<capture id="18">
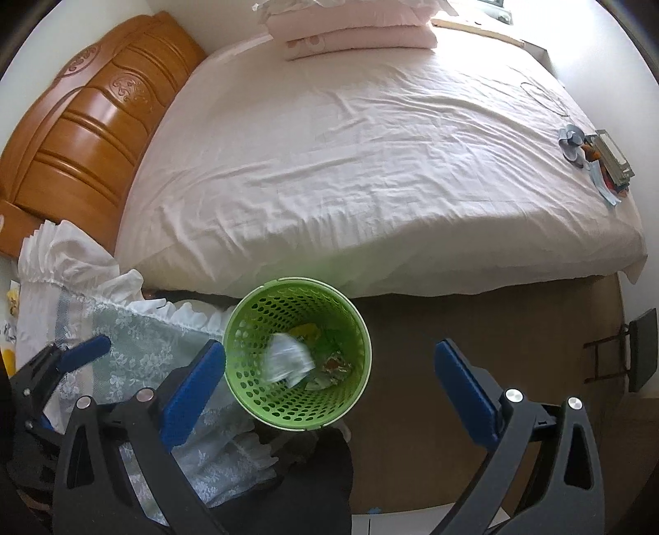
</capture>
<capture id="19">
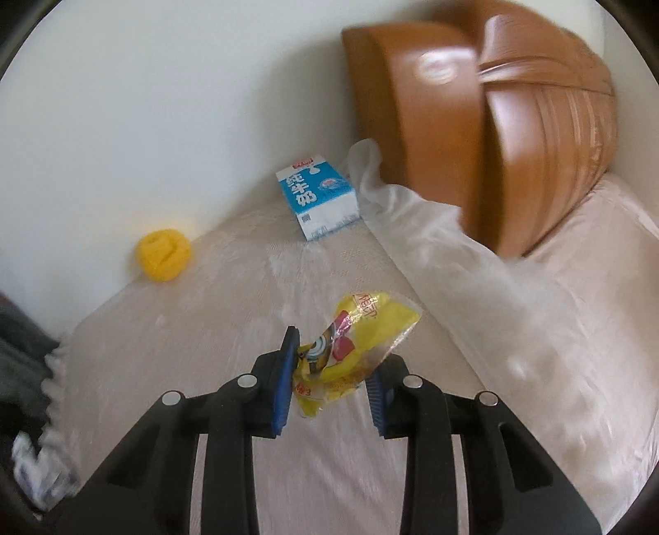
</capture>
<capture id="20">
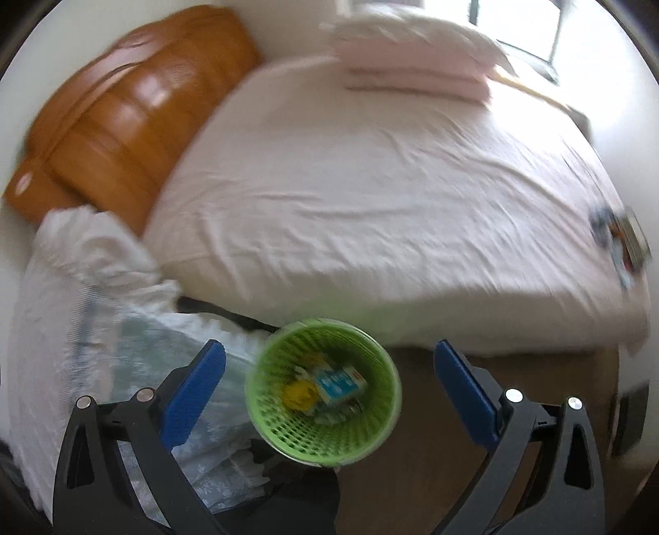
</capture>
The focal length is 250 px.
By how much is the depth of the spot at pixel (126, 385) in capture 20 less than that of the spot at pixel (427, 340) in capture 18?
618 mm.
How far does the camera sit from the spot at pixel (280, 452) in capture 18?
673 mm.
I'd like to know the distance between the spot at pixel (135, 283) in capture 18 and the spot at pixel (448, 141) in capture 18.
733 mm.
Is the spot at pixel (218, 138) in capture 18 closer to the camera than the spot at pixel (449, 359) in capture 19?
No.
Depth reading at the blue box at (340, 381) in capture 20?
545 mm.
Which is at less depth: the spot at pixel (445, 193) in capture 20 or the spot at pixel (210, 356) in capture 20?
The spot at pixel (210, 356) in capture 20.
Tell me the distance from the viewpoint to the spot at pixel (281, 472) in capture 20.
658 mm.
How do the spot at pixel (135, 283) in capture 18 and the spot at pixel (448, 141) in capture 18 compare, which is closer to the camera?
The spot at pixel (135, 283) in capture 18.
